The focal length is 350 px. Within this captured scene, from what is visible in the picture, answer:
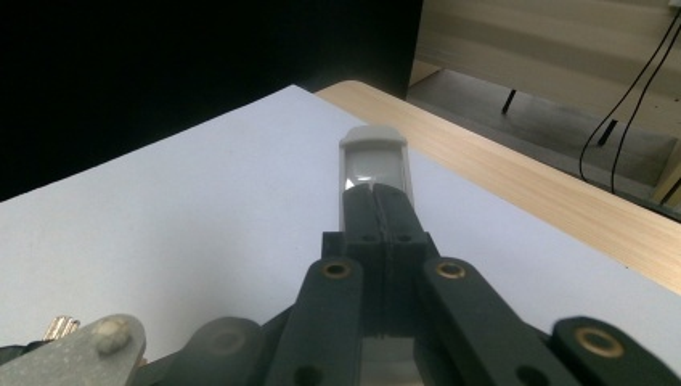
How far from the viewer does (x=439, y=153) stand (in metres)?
0.375

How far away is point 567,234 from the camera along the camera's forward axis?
0.861ft

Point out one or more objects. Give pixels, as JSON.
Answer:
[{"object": "grey handle", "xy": [371, 158]}]

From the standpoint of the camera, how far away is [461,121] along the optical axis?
64.50 inches

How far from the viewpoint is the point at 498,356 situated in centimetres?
4.8

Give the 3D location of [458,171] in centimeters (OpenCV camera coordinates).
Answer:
(12.0, -2.1, 35.4)

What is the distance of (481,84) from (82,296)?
2.000 metres

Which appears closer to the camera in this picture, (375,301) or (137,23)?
(375,301)

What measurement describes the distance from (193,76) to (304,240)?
21.95 inches

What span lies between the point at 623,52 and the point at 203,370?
1353 mm

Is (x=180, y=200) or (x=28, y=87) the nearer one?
(x=180, y=200)

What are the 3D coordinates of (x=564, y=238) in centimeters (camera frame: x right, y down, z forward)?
(16.8, 3.5, 25.9)

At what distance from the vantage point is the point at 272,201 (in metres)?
0.302

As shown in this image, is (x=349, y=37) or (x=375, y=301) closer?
(x=375, y=301)

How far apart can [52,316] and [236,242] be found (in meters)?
0.126

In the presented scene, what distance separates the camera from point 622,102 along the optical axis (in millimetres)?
1070

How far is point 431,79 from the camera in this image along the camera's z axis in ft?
6.411

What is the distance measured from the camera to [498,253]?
252 millimetres
